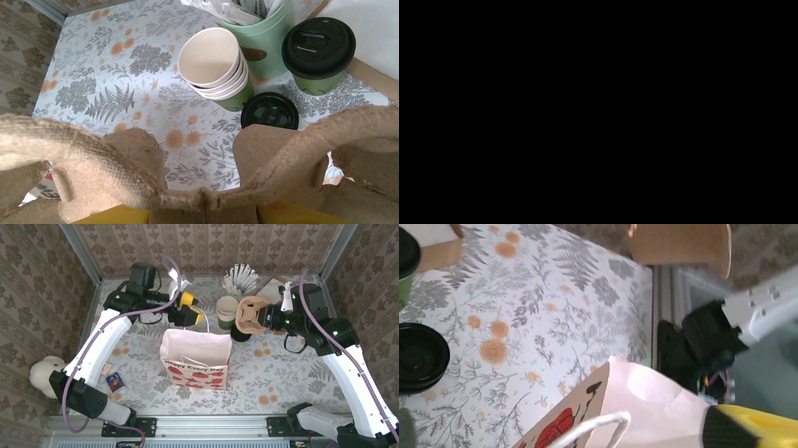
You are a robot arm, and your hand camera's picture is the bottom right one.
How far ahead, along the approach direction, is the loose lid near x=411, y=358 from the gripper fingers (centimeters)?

28.0 centimeters

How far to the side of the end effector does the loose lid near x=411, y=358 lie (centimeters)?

17.7 centimeters left

